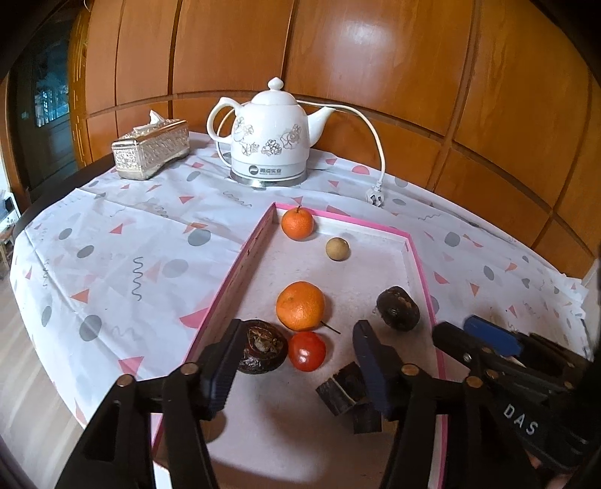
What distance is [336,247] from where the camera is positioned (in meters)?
0.250

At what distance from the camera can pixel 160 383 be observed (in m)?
0.067

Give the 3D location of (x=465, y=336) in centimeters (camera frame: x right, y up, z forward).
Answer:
(10.2, -4.5, 10.9)

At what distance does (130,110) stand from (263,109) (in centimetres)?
68.4

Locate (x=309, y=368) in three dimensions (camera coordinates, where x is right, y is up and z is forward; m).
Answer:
(0.008, -0.076, 0.154)

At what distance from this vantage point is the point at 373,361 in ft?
0.272

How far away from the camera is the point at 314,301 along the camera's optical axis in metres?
0.174

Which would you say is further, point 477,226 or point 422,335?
point 477,226

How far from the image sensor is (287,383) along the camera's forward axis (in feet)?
0.510

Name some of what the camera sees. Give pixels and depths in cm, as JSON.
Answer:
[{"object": "smaller orange", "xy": [297, 224], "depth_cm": 26.1}, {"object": "white ceramic electric kettle", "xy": [269, 139], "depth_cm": 33.1}, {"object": "shallow pink-rimmed white tray", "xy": [240, 271], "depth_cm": 21.5}, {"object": "small red tomato", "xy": [307, 351], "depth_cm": 15.4}, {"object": "pale tan round fruit", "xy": [337, 249], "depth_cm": 25.0}, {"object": "dark brown wrinkled round fruit", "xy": [263, 352], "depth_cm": 14.9}]

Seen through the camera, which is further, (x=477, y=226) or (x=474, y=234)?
(x=477, y=226)

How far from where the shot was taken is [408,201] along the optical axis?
432mm

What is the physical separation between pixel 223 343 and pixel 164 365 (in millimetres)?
105

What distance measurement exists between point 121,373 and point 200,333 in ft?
0.288

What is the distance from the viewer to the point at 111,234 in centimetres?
25.3

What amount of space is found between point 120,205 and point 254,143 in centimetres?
26.0

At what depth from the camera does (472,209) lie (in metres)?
0.428

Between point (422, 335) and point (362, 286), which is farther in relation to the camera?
point (362, 286)
